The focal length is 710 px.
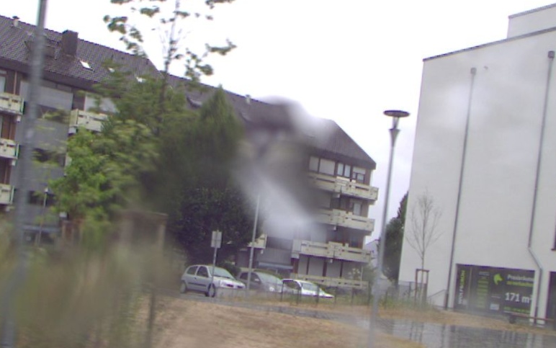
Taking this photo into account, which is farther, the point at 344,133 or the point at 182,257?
the point at 344,133

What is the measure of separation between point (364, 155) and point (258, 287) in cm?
3841

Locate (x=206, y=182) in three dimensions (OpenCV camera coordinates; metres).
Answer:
(-4.47, 0.53, 43.92)

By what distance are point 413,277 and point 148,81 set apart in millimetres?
33313

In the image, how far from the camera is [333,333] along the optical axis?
18.0m

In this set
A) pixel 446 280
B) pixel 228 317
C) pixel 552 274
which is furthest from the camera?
pixel 446 280

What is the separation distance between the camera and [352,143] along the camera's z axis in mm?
67385

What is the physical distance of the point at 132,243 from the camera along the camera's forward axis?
8.00m

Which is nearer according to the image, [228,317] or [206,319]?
[206,319]

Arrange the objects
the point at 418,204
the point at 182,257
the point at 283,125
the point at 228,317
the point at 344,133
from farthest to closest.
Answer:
the point at 344,133
the point at 283,125
the point at 182,257
the point at 418,204
the point at 228,317

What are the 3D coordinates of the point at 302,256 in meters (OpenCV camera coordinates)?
(1.99, 6.72, 59.73)

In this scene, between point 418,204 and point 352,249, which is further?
point 352,249

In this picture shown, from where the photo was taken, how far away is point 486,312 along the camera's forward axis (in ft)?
116

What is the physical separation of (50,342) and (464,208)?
33.4 meters

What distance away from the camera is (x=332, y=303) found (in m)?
30.6

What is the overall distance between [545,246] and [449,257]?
18.5 ft

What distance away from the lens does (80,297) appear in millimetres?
6322

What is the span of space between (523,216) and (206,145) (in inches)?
754

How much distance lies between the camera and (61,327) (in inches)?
251

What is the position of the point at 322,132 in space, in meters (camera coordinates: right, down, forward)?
(3.92, -3.44, 65.45)

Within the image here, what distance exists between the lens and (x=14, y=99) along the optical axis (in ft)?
144

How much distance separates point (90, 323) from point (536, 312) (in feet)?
99.3

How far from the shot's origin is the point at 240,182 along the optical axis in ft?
148
